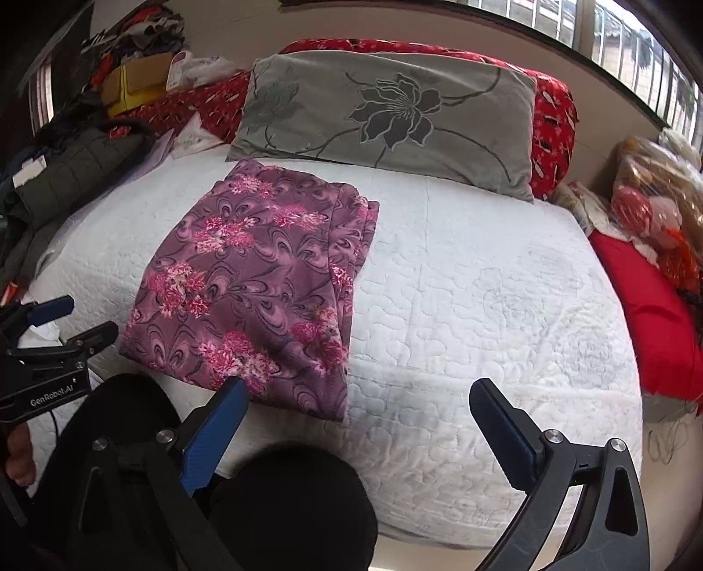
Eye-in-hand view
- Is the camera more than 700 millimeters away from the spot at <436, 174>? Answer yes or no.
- no
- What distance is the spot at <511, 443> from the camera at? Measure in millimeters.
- The spot at <511, 443> sits about 69 millimeters away.
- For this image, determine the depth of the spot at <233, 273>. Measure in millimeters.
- The spot at <233, 273> sits about 217 millimeters away.
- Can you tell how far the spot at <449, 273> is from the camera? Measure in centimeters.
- 28.2 centimeters or so.
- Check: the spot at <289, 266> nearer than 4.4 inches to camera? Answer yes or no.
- no
